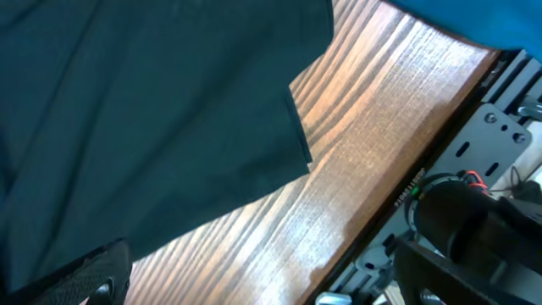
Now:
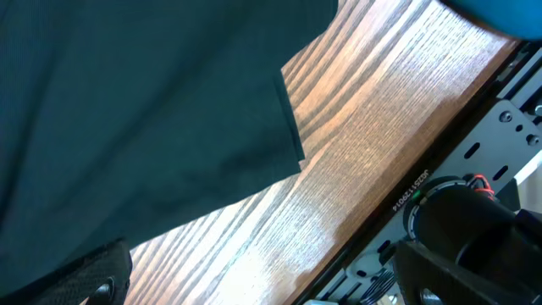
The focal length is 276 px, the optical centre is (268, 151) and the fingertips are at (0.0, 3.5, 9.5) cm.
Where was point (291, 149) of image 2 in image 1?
[300, 153]
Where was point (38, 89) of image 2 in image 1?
[94, 110]
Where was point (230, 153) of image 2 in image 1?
[247, 159]
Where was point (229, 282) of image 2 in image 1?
[249, 277]
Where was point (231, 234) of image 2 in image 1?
[250, 231]
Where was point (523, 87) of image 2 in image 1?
[505, 91]
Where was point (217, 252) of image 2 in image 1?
[238, 249]
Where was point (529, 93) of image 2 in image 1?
[511, 97]
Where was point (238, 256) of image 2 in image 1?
[257, 252]
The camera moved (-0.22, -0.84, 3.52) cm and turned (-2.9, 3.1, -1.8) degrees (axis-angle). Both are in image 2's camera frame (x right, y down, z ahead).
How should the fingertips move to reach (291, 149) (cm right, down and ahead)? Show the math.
In image 1: (300, 153)
Lens distortion: small
Without the rotation = (300, 153) rotated by (2.9, -3.1, 1.8) degrees = (285, 140)
Parallax in y = 140 − 149 = -9 px, too small to triangulate
Depth by eye ≈ 22.7 cm
Right of the camera = (x − centre x) × depth ÷ focal length = (291 − 268) × 22.7 ÷ 276 = 1.9 cm
Down from the camera = (y − centre y) × depth ÷ focal length = (149 − 151) × 22.7 ÷ 276 = -0.2 cm
From the fingertips = (right, down, depth) − fingertips = (1.9, -0.2, 22.7) − (0.0, 3.5, 9.5) = (1.9, -3.7, 13.2) cm
Between the fingers? no
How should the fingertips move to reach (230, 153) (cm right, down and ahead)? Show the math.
In image 1: (247, 159)
Lens distortion: small
Without the rotation = (247, 159) rotated by (2.9, -3.1, 1.8) degrees = (232, 144)
Parallax in y = 144 − 153 = -9 px, too small to triangulate
Depth by eye ≈ 23.0 cm
Right of the camera = (x − centre x) × depth ÷ focal length = (230 − 268) × 23.0 ÷ 276 = -3.2 cm
Down from the camera = (y − centre y) × depth ÷ focal length = (153 − 151) × 23.0 ÷ 276 = 0.2 cm
From the fingertips = (right, down, depth) − fingertips = (-3.2, 0.2, 23.0) − (0.0, 3.5, 9.5) = (-3.2, -3.3, 13.5) cm
Between the fingers? no
